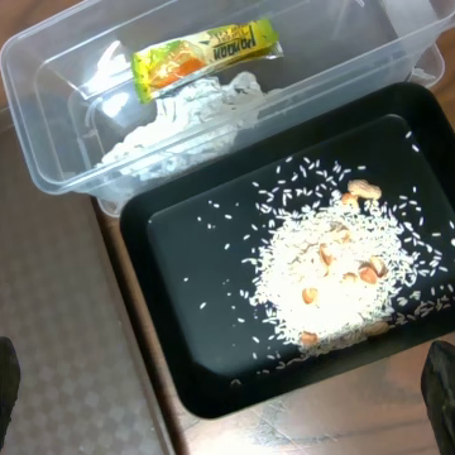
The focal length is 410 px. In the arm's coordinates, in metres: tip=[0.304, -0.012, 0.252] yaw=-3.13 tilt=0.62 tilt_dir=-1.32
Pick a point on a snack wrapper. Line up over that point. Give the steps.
Snack wrapper: at (177, 61)
Going straight down, the gripper lands at: (268, 320)
Offset right in the picture: about -0.073 m
Offset up in the picture: about 0.225 m
Picture right, in the arm's axes = (cos(yaw), sin(yaw)) = (cos(-3.13), sin(-3.13)) = (-1.000, -0.012)
Picture up, in the arm's axes = (-sin(yaw), cos(yaw)) = (0.012, -1.000)
Move = offset right * picture right + offset up * picture up = -0.073 * (-1.000, -0.012) + 0.225 * (0.012, -1.000) = (0.076, -0.224) m
New position = tip + move = (0.304, -0.012) + (0.076, -0.224) = (0.380, -0.236) m
Distance to move = sqrt(0.076^2 + (-0.224)^2) = 0.237 m
Lined up before the move (within 0.02 m)? 0.237 >= 0.02, so no
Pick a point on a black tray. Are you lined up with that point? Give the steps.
Black tray: at (386, 133)
Going straight down, the gripper lands at: (268, 320)
Offset right in the picture: about 0.105 m
Offset up in the picture: about 0.159 m
Picture right, in the arm's axes = (cos(yaw), sin(yaw)) = (cos(-3.13), sin(-3.13)) = (-1.000, -0.012)
Picture up, in the arm's axes = (-sin(yaw), cos(yaw)) = (0.012, -1.000)
Move = offset right * picture right + offset up * picture up = 0.105 * (-1.000, -0.012) + 0.159 * (0.012, -1.000) = (-0.103, -0.160) m
New position = tip + move = (0.304, -0.012) + (-0.103, -0.160) = (0.201, -0.172) m
Distance to move = sqrt((-0.103)^2 + (-0.160)^2) = 0.190 m
Lined up (within 0.02 m)? 0.190 >= 0.02, so no
